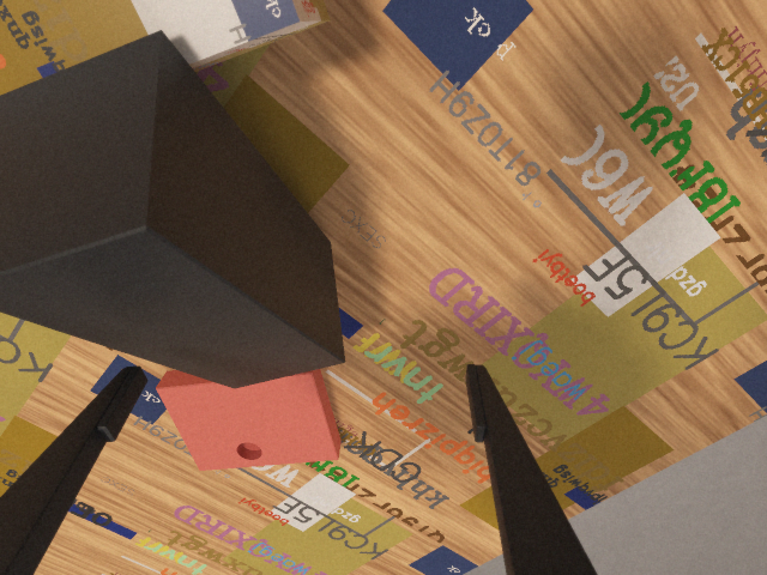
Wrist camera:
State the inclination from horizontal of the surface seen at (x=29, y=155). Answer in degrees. 54°.
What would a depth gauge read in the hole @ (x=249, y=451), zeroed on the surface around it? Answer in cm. 0.6 cm.
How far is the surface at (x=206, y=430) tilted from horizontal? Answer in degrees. 0°.
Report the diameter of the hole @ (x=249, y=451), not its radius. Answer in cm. 1.2 cm.
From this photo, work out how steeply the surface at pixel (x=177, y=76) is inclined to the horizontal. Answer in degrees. 90°.
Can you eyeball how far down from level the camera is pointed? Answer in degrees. 60°.
